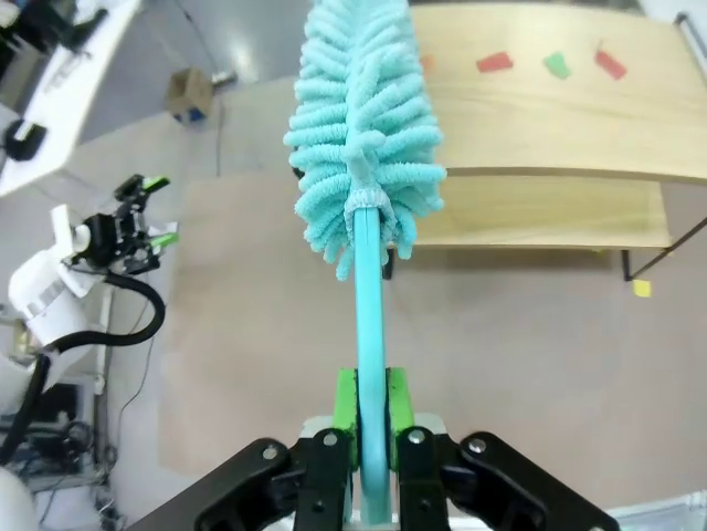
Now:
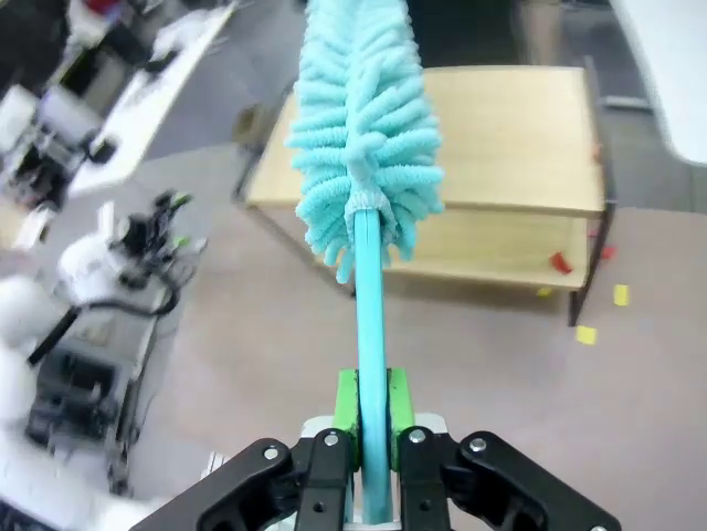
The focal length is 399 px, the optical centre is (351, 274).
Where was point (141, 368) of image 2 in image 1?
[104, 379]
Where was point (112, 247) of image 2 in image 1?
[72, 265]
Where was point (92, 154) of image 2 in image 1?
[14, 151]
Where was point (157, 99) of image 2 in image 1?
[83, 75]
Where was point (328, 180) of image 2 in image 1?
moved
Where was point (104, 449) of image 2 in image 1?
[85, 480]
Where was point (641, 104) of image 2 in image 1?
hidden
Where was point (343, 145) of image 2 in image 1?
moved
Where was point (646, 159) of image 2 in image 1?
hidden
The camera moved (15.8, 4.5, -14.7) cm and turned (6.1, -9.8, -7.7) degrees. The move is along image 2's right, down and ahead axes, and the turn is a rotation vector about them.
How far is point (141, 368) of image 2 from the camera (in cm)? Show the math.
In image 1: (104, 379)
Lens distortion: too large to triangulate
Depth ≈ 204.8 cm
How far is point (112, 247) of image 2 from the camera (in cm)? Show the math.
In image 1: (72, 265)
Lens distortion: too large to triangulate
Depth ≈ 70.0 cm
